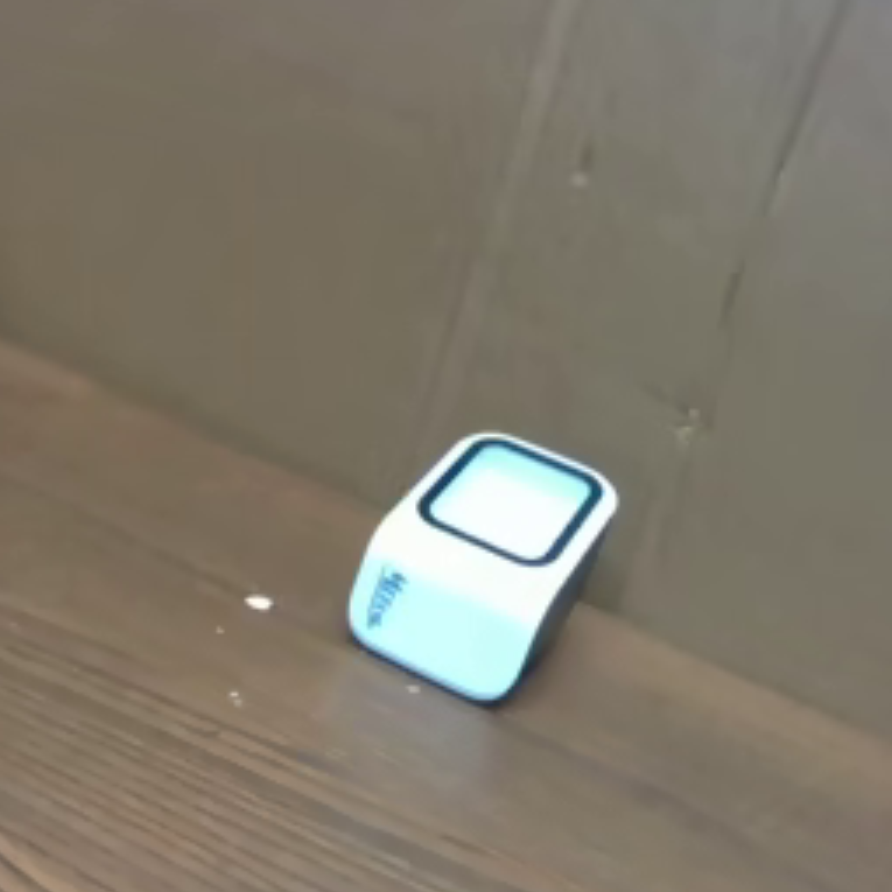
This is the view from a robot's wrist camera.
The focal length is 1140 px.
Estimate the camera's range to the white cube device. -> 51.1 cm
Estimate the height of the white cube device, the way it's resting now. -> 8.6 cm
